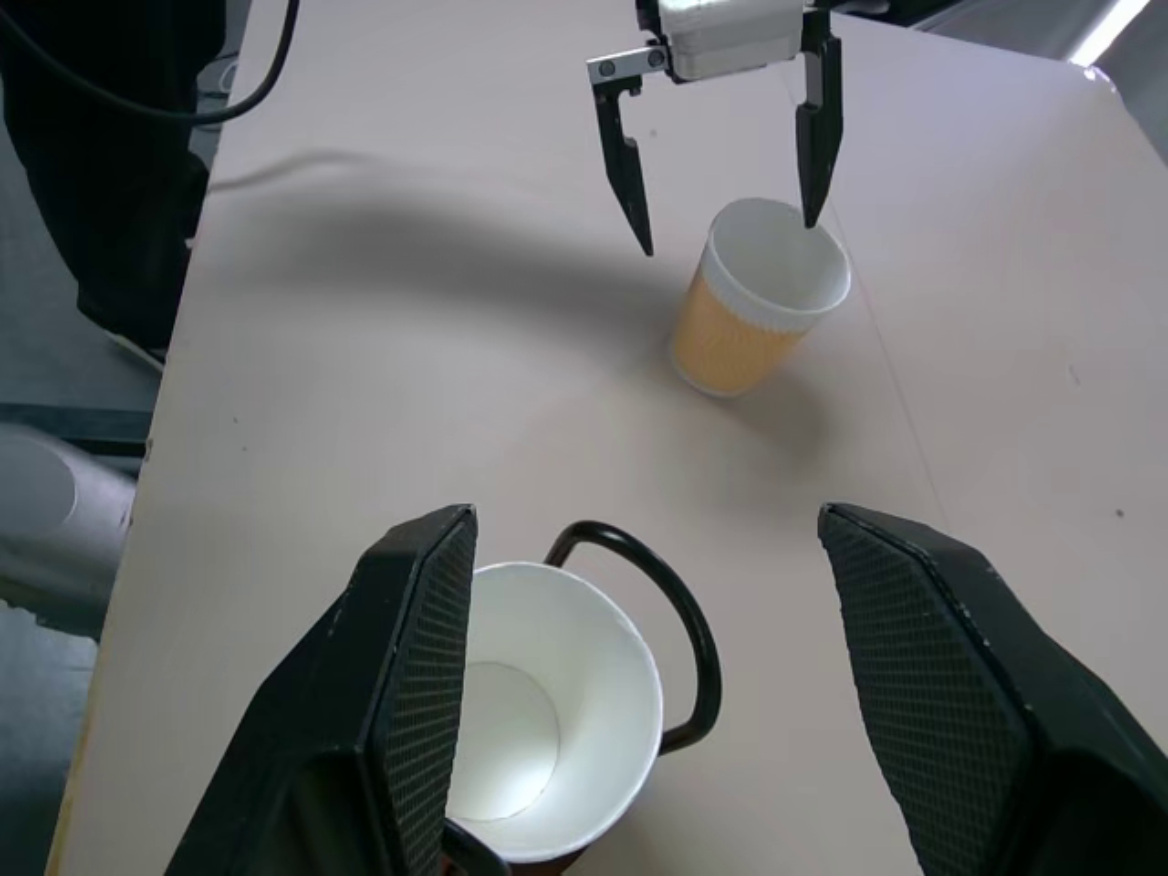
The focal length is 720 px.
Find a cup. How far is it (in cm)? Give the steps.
Position in the image: (772, 274)
Edge pixels: (673, 361), (811, 228)
Apparent span = √((811 − 673)² + (361 − 228)²) = 192 px
Physical span ≈ 9.4 cm
Distance from the camera = focal length × physical span / apparent span = 720 × 9.4 / 192 = 35.2 cm
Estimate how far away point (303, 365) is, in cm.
33.6
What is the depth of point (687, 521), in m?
0.343
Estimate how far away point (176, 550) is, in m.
0.283
